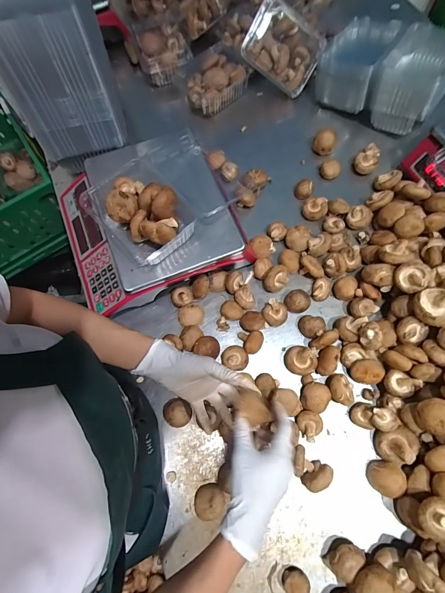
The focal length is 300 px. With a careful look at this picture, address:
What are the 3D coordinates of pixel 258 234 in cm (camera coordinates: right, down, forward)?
(7.7, -13.4, 64.5)

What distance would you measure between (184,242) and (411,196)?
1.501 feet

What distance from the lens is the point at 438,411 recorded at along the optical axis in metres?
0.436

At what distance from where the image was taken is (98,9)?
0.742 metres

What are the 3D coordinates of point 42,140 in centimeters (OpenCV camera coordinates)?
(-36.7, -31.8, 61.1)

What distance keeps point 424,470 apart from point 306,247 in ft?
1.364

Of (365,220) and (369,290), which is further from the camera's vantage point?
(365,220)

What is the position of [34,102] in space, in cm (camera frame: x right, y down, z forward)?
(-34.3, -35.4, 54.5)

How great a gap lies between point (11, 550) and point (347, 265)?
0.582 meters

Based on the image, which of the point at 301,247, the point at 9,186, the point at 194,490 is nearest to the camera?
the point at 194,490

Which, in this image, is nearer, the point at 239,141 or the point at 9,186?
the point at 239,141

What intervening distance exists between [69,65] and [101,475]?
0.631 meters

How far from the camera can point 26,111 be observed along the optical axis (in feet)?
1.845

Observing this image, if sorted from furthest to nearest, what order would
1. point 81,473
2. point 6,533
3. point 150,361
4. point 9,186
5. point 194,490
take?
point 9,186 > point 194,490 > point 150,361 > point 81,473 > point 6,533

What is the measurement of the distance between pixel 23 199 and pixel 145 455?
0.637m

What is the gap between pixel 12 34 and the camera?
0.466 metres

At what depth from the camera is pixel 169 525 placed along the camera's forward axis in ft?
1.554

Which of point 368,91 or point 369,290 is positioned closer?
point 369,290

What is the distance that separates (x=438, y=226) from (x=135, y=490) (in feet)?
2.242

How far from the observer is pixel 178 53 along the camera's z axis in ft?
2.424

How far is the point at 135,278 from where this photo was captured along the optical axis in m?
0.502

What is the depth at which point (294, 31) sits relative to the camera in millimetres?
700

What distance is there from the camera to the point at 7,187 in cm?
88.7
